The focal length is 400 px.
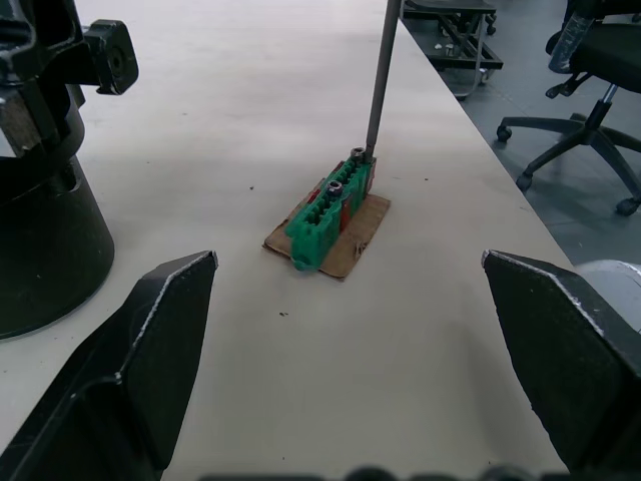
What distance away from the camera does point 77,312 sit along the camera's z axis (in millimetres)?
104

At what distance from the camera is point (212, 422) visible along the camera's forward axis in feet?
0.278

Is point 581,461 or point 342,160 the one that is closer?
point 581,461

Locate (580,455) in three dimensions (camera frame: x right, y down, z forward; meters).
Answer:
(0.043, 0.035, 0.064)

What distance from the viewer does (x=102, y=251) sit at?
0.357 ft

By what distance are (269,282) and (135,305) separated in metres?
0.050

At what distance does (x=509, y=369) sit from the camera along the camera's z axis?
95 mm

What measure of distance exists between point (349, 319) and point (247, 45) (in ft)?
0.723

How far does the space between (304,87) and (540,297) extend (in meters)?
0.174

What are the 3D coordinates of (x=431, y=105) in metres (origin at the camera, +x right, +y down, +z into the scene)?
(0.058, -0.070, 0.204)

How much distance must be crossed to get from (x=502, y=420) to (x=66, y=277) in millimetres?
108

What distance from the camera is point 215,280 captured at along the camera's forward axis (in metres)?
0.114

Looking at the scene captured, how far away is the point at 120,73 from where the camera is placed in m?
0.082

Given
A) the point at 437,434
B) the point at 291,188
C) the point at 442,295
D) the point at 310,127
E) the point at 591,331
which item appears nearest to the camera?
the point at 591,331

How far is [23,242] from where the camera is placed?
0.274 feet

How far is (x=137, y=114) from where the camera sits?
0.603 feet

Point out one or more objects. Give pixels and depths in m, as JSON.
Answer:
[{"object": "green block", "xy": [329, 208], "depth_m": 0.117}]

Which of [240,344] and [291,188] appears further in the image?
[291,188]
